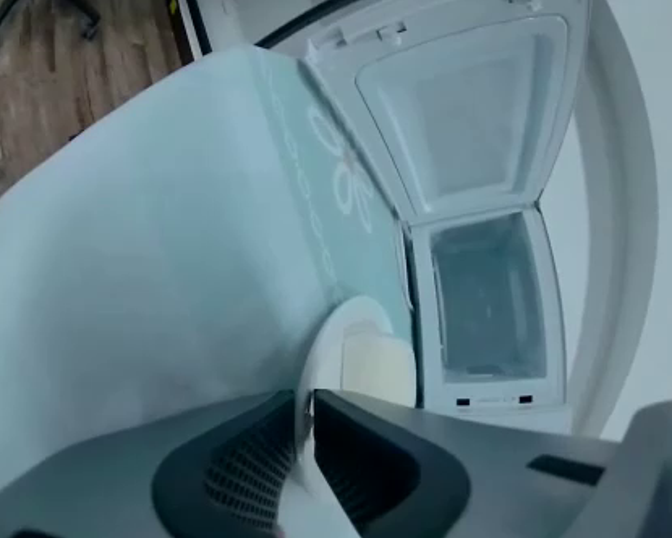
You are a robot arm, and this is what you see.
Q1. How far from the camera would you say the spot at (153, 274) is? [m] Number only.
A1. 0.06

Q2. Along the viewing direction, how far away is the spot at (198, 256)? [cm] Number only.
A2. 8

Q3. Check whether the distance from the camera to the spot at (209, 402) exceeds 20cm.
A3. no

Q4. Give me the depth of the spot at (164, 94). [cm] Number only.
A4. 7

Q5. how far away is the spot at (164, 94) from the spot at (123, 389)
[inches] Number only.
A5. 4

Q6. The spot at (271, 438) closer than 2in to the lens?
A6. no

